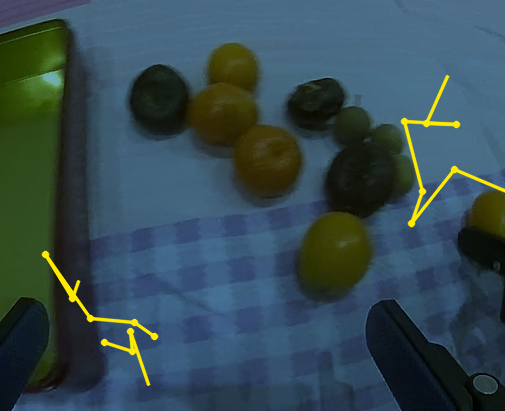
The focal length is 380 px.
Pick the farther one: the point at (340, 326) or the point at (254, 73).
The point at (254, 73)
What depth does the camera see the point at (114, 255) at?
194mm
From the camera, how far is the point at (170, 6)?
296mm
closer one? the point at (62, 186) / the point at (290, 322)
The point at (62, 186)
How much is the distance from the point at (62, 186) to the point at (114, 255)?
53mm
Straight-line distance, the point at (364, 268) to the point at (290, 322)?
45mm
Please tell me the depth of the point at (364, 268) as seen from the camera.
176mm
